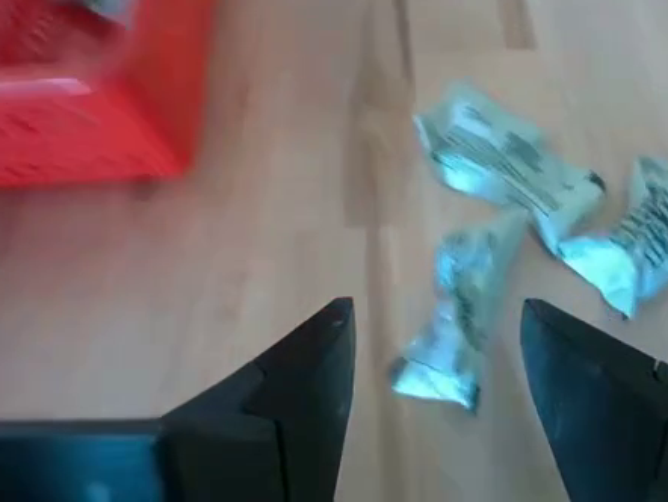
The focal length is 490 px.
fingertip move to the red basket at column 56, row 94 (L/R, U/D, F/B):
0.075 m left; 0.049 m up; 0.000 m back
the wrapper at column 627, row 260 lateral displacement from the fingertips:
0.049 m right
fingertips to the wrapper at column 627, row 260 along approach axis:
0.018 m
